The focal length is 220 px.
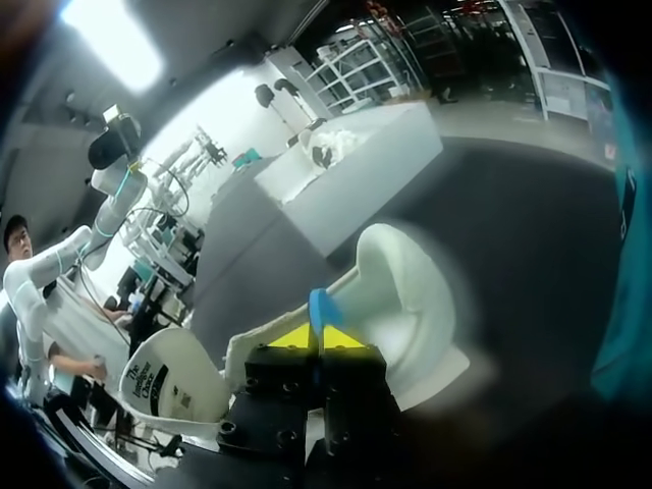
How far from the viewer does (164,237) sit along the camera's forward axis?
2868 mm

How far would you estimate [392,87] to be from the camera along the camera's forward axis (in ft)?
8.082

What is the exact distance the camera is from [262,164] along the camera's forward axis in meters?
1.577

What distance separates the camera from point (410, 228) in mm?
245

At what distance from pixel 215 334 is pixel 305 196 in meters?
0.298

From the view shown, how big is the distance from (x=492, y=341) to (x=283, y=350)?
15.2 cm

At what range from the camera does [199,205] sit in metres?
3.569

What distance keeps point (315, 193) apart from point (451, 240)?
0.169 metres

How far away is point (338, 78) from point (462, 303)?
4.256 meters

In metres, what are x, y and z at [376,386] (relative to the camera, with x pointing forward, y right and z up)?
(0.065, 0.021, -0.052)

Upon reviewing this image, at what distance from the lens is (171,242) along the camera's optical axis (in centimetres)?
300.0

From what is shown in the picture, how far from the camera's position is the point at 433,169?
292 millimetres

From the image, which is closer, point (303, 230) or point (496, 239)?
point (496, 239)

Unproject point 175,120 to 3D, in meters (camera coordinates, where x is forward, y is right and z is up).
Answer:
(2.961, -2.790, 2.429)

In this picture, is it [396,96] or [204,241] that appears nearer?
[204,241]

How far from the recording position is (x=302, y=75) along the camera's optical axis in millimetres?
3622

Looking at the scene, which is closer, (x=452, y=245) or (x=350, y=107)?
(x=452, y=245)

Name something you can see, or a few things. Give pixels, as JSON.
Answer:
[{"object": "thin blue strip", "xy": [317, 305]}]
